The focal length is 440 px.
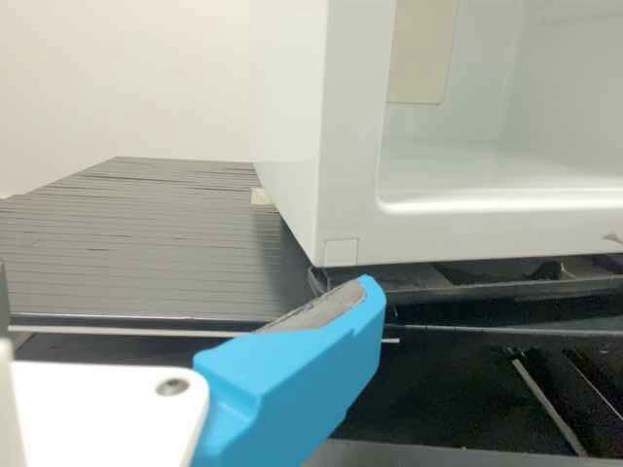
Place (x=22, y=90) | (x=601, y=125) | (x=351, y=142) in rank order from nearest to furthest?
(x=351, y=142)
(x=601, y=125)
(x=22, y=90)

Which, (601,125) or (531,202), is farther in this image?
(601,125)

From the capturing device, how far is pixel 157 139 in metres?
0.69

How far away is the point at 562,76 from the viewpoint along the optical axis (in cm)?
45.6

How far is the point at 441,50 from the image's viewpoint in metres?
0.49

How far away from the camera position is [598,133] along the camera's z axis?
1.365ft

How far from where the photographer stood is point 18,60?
649mm

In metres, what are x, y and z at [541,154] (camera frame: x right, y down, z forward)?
(0.254, -0.087, 0.486)

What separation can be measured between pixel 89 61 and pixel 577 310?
691 millimetres

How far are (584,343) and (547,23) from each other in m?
0.37

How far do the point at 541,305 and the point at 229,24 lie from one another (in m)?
0.57

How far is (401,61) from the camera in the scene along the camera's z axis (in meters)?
0.48

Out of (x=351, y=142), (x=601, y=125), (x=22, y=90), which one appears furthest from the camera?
(x=22, y=90)

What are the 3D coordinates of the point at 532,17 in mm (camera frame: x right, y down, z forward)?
(246, -239, 490)

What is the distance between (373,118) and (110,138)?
0.58 m

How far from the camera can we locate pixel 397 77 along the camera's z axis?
0.49 metres

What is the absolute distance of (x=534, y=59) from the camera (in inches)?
19.37

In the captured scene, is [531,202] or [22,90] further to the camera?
[22,90]

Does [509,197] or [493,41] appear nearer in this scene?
[509,197]

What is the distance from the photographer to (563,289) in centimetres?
27.1

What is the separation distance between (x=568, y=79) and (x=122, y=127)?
23.70 inches

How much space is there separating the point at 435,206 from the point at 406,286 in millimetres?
49

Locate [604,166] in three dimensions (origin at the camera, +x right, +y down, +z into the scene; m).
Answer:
(0.273, -0.061, 0.409)
